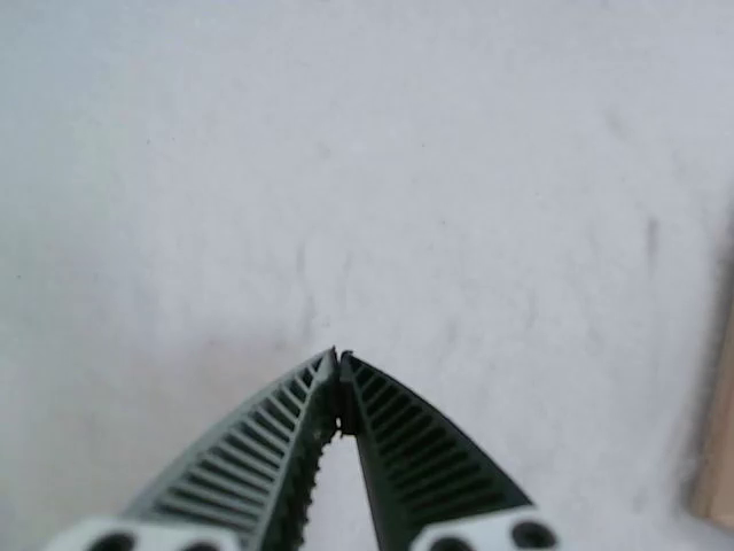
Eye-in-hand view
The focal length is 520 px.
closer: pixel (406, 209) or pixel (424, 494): Pixel (424, 494).
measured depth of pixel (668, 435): 5.8 in.
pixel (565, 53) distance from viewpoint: 7.8 in.
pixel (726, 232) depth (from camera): 6.7 in.
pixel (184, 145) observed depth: 7.0 in.
